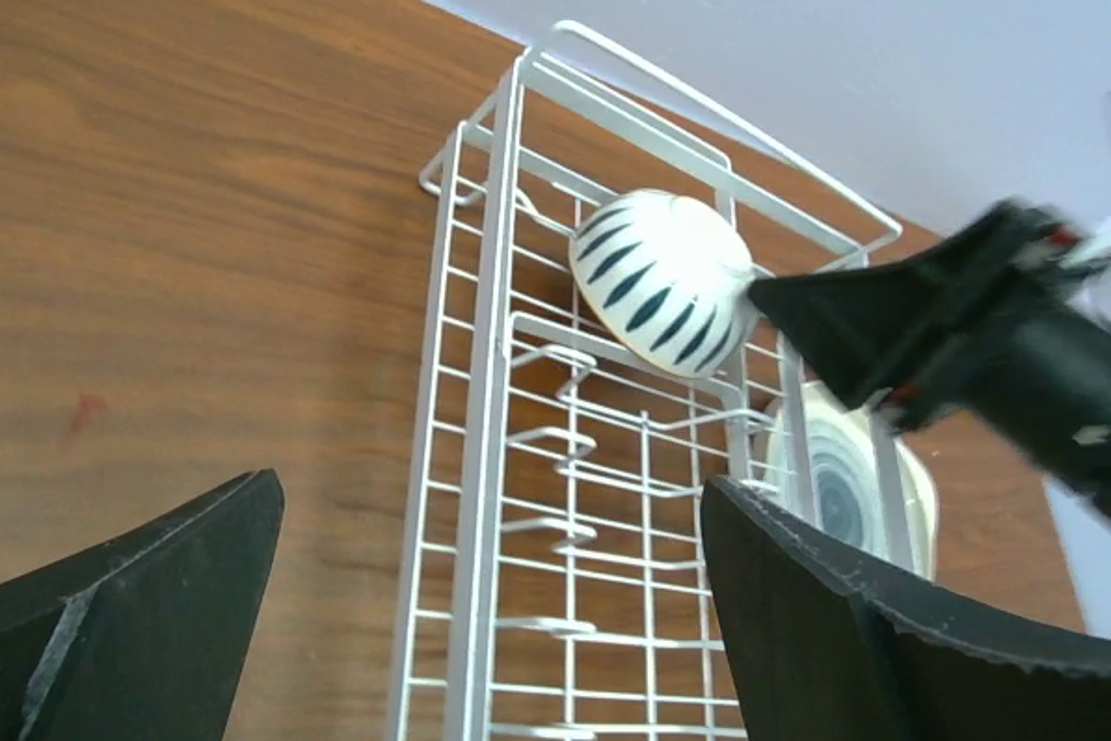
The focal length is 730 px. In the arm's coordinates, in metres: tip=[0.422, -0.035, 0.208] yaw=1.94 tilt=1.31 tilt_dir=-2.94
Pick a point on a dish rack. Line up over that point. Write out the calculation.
Dish rack: pixel (562, 680)
Going straight down, the gripper lands at: (254, 593)
Error right in the picture ~ 0.155 m
Error up in the picture ~ -0.032 m
Picture right, in the arm's axes = (cos(yaw), sin(yaw)) = (cos(1.94), sin(1.94)) = (-0.361, 0.933)
Picture up, in the arm's axes = (-sin(yaw), cos(yaw)) = (-0.933, -0.361)
Move = error right * picture right + error up * picture up = 0.155 * (-0.361, 0.933) + (-0.032) * (-0.933, -0.361) = (-0.026, 0.156) m
Target = tip + move = (0.422, -0.035) + (-0.026, 0.156) = (0.396, 0.121) m
Length of the move = sqrt((-0.026)**2 + 0.156**2) = 0.158 m
Already lined up (within 0.02 m)? 0.158 >= 0.02, so no
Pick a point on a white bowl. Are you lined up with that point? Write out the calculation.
White bowl: pixel (661, 267)
Going straight down, the gripper lands at: (254, 593)
Error right in the picture ~ 0.143 m
Error up in the picture ~ 0.148 m
Picture right, in the arm's axes = (cos(yaw), sin(yaw)) = (cos(1.94), sin(1.94)) = (-0.361, 0.933)
Picture up, in the arm's axes = (-sin(yaw), cos(yaw)) = (-0.933, -0.361)
Move = error right * picture right + error up * picture up = 0.143 * (-0.361, 0.933) + 0.148 * (-0.933, -0.361) = (-0.190, 0.080) m
Target = tip + move = (0.422, -0.035) + (-0.190, 0.080) = (0.232, 0.045) m
Length of the move = sqrt((-0.190)**2 + 0.080**2) = 0.206 m
Lined up (within 0.02 m)? 0.206 >= 0.02, so no
